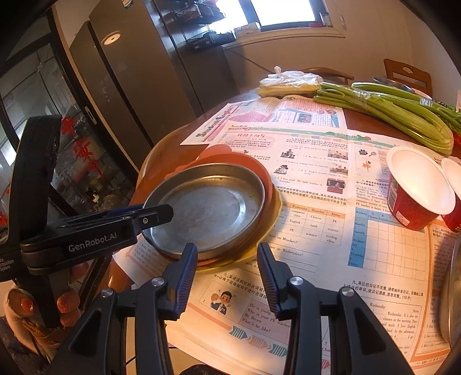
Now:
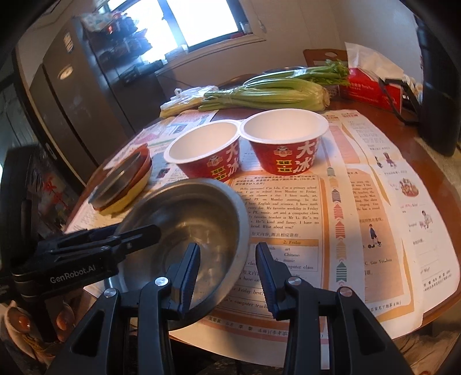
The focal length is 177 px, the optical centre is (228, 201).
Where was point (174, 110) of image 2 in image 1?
[278, 91]
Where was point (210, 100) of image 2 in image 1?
[331, 93]
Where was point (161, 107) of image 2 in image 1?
[262, 82]
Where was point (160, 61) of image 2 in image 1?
[232, 34]
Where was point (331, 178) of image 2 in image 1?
out of view
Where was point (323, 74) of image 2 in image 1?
[448, 118]
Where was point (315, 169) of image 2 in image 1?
out of view
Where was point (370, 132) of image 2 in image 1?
out of view
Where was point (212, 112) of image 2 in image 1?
[336, 108]
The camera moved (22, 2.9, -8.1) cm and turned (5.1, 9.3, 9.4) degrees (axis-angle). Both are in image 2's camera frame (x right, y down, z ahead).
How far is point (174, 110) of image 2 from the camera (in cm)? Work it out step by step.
In image 1: (278, 91)
Lens distortion: too large to triangulate
Depth by eye ≈ 56.0 cm
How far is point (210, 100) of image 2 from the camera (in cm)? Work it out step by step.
In image 1: (331, 93)
Lens distortion: too large to triangulate
Depth by eye ≈ 48.2 cm
